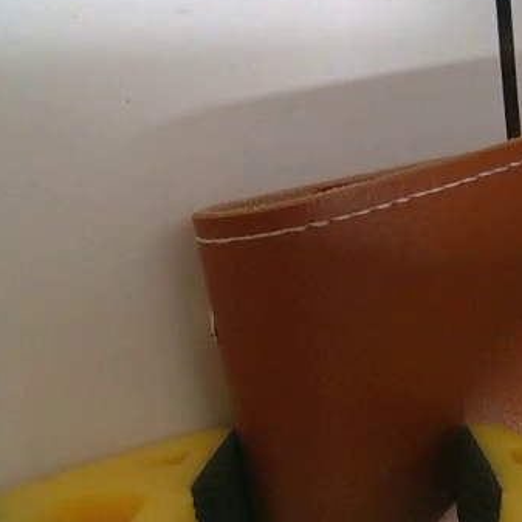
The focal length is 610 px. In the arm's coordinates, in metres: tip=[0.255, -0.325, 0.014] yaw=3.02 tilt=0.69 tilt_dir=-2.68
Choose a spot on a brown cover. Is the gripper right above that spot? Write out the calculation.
Brown cover: at (398, 305)
Spot straight below the gripper: (348, 451)
Offset right in the image ~ 0.000 m
Offset up in the image ~ 0.025 m
Image right, in the arm's axes = (cos(yaw), sin(yaw)) = (cos(3.02), sin(3.02)) = (-0.993, 0.121)
Image up, in the arm's axes = (-sin(yaw), cos(yaw)) = (-0.121, -0.993)
Move = offset right * image right + offset up * image up = 0.000 * (-0.993, 0.121) + 0.025 * (-0.121, -0.993) = (-0.003, -0.025) m
Target = tip + move = (0.255, -0.325) + (-0.003, -0.025) = (0.252, -0.350) m
Distance to move = sqrt((-0.003)**2 + (-0.025)**2) = 0.025 m
Lined up (within 0.02 m)? 0.025 >= 0.02, so no
